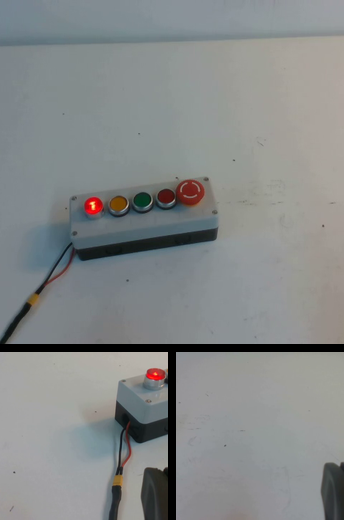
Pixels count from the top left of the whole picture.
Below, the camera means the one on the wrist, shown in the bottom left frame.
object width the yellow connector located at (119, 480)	10mm
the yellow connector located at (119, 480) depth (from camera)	245mm
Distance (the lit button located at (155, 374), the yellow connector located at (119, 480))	142mm
